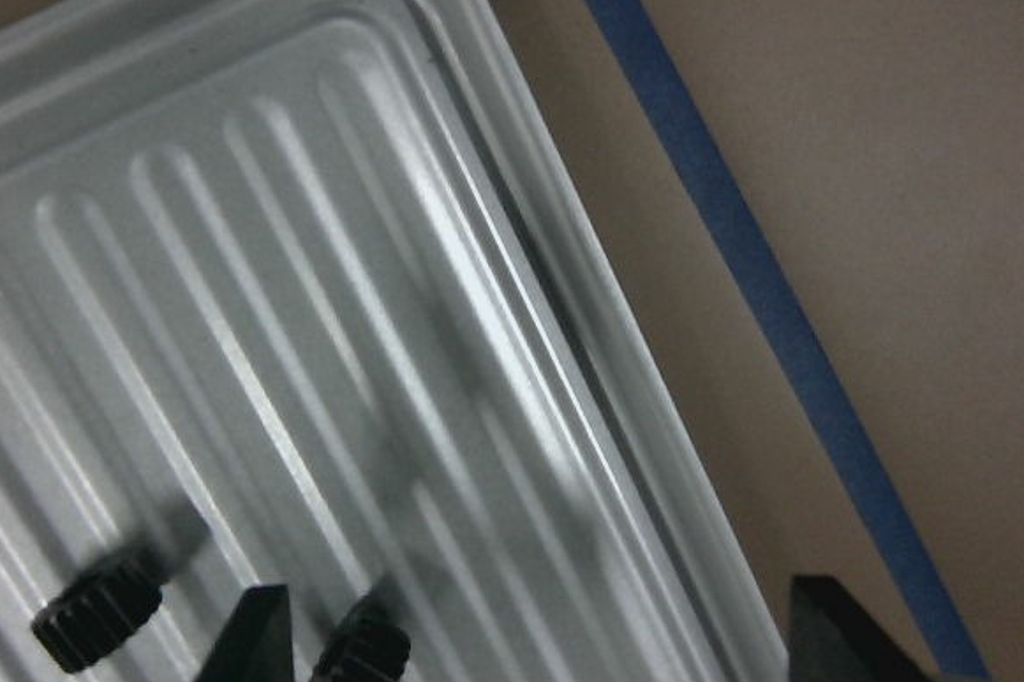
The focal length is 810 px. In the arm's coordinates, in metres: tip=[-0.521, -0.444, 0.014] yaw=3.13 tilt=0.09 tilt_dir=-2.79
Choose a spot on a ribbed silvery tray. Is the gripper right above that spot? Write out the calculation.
Ribbed silvery tray: at (489, 41)
Spot straight below the gripper: (524, 572)
Gap right in the picture: about -0.007 m
Gap up in the picture: about 0.110 m
Picture right, in the arm's axes = (cos(yaw), sin(yaw)) = (cos(3.13), sin(3.13)) = (-1.000, 0.012)
Picture up, in the arm's axes = (-sin(yaw), cos(yaw)) = (-0.012, -1.000)
Move = gap right * picture right + gap up * picture up = -0.007 * (-1.000, 0.012) + 0.110 * (-0.012, -1.000) = (0.006, -0.110) m
New position = tip + move = (-0.521, -0.444) + (0.006, -0.110) = (-0.515, -0.554) m
Distance to move = sqrt(0.006^2 + (-0.110)^2) = 0.110 m
Lined up (within 0.02 m)? 0.110 >= 0.02, so no
